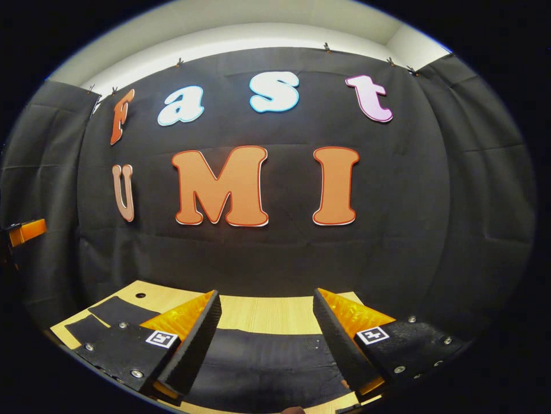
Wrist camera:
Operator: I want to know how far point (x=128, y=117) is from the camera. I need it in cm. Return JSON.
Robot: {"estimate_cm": 54.3}
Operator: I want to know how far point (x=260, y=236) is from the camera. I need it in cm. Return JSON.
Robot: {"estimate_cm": 61.8}
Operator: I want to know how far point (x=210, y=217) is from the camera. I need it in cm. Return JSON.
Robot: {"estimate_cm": 60.3}
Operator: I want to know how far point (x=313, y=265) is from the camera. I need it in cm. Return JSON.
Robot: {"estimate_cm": 64.6}
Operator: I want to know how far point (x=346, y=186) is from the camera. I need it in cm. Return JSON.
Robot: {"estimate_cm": 59.3}
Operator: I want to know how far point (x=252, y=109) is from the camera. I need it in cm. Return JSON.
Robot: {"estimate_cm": 56.8}
